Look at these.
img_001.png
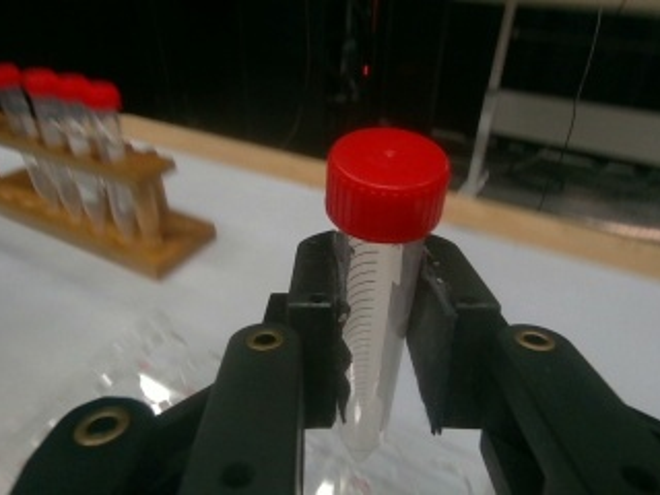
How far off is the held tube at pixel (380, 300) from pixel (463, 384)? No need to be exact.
2 centimeters.
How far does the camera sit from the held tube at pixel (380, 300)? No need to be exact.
8 centimeters.
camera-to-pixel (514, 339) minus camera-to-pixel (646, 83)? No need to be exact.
-150 centimeters.
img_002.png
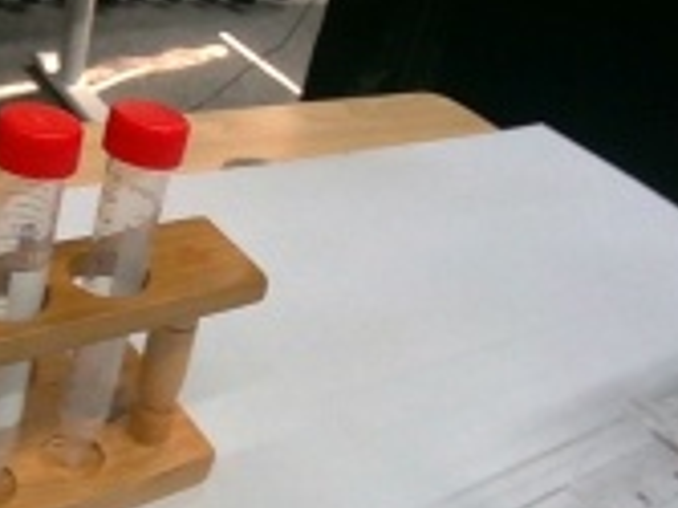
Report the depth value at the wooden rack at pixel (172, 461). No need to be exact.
28 centimeters.
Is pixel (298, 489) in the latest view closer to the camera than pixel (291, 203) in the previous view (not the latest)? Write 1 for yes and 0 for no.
1
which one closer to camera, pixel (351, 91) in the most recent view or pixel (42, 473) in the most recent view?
Pixel (42, 473) in the most recent view.
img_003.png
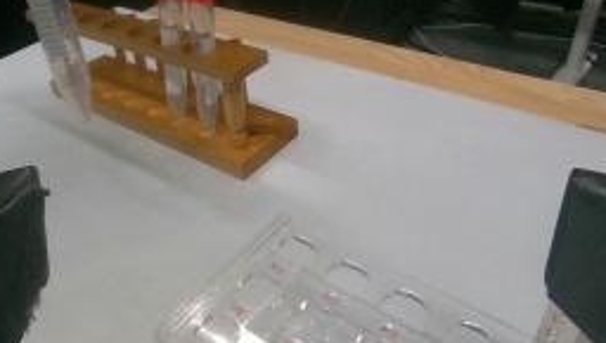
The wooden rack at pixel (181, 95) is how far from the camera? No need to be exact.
37 centimeters.
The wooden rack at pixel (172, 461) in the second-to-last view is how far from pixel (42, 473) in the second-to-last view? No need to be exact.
4 centimeters.
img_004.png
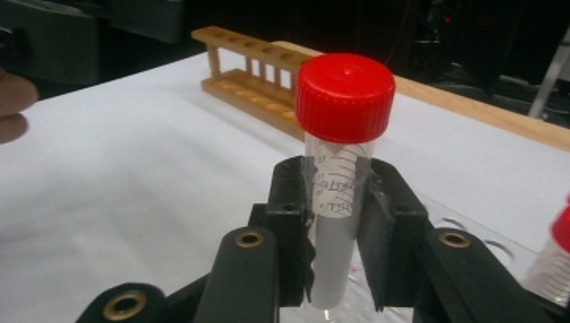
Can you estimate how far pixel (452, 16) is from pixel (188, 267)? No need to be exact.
209 centimeters.
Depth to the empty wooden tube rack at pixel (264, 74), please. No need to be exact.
48 centimeters.
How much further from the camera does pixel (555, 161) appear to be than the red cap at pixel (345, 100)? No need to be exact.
29 centimeters.
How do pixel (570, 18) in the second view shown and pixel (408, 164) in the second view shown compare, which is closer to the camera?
Pixel (408, 164) in the second view shown.
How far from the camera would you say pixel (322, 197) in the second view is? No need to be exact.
49 centimeters.
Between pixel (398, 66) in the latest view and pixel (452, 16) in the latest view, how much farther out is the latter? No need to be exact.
28 centimeters.
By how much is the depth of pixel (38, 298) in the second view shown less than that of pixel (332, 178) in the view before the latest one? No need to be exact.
15 centimeters.
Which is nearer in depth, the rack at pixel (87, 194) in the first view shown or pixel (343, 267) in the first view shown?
Pixel (343, 267) in the first view shown.
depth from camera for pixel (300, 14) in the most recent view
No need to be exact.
161 centimeters.
